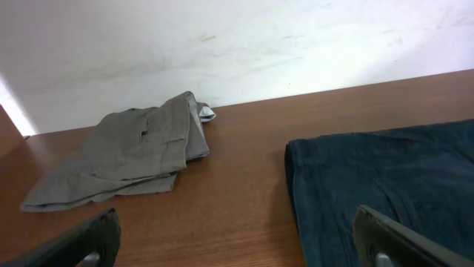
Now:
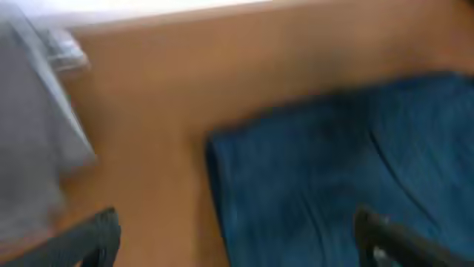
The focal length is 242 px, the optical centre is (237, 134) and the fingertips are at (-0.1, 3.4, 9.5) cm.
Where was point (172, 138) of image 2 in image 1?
[260, 153]
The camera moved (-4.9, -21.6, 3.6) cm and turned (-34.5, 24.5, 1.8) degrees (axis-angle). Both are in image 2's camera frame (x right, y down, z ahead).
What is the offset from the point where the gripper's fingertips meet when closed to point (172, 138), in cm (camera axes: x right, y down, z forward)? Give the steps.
Same point in image 1: (260, 153)
Lens distortion: small
With the camera's turn undone = (260, 153) rotated by (34.5, -24.5, -1.8) degrees = (143, -11)
Shift in y = -11 − 138 = -149 px
Pixels from centre = -11 − 134 = -145 px
Depth = (focal length × move down − pixels from centre × move ahead) ÷ shift = (242 × (-21.6) − (-145) × 3.6) ÷ (-149) = (-5227.2 − (-522)) ÷ (-149) = -4705.2 ÷ (-149) = 31.6 cm
Right of the camera = (x − centre x) × depth ÷ focal length = (172 − 237) × 31.6 ÷ 242 = -8.5 cm
Down from the camera = (y − centre y) × depth ÷ focal length = (138 − 134) × 31.6 ÷ 242 = 0.5 cm
From the fingertips = (right, down, depth) − fingertips = (-8.5, 0.5, 31.6) − (-0.1, 3.4, 9.5) = (-8.4, -2.9, 22.1) cm
Between the fingers? no
